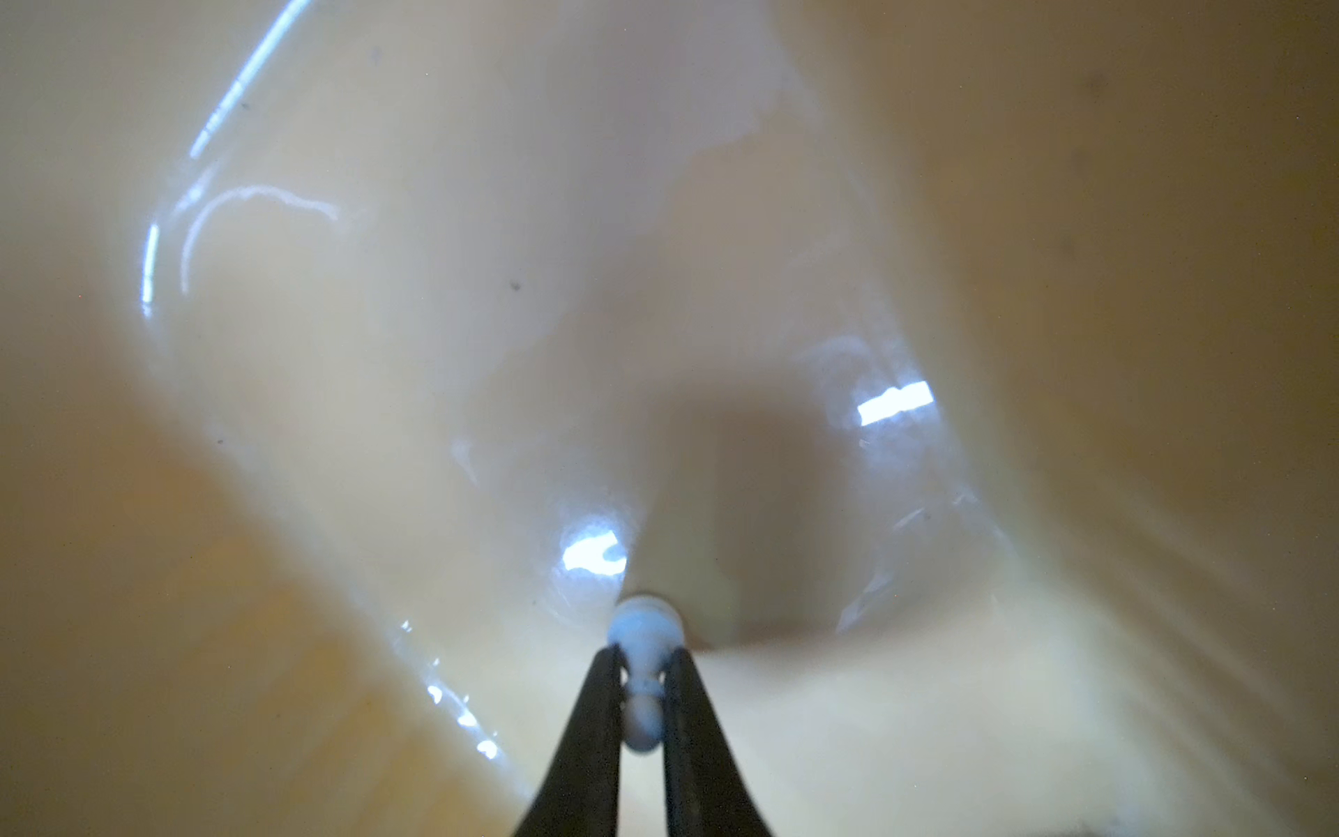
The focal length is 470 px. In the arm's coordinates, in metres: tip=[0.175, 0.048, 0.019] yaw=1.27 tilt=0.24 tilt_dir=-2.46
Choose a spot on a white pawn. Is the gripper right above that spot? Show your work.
White pawn: pixel (646, 625)
Where the gripper would land: (642, 675)
Error right in the picture ≈ 0.000 m
Error up in the picture ≈ 0.010 m
Picture right, in the arm's axes = (cos(yaw), sin(yaw)) = (cos(1.27), sin(1.27)) = (0.296, 0.955)
Picture up, in the arm's axes = (-sin(yaw), cos(yaw)) = (-0.955, 0.296)
Move = error right × picture right + error up × picture up = 0.000 × (0.296, 0.955) + 0.010 × (-0.955, 0.296) = (-0.010, 0.003) m
New position = tip + move = (0.175, 0.048) + (-0.010, 0.003) = (0.165, 0.051) m
Length of the move = √((-0.010)² + 0.003²) = 0.010 m
Lined up (within 0.02 m)? 0.010 < 0.02, so yes
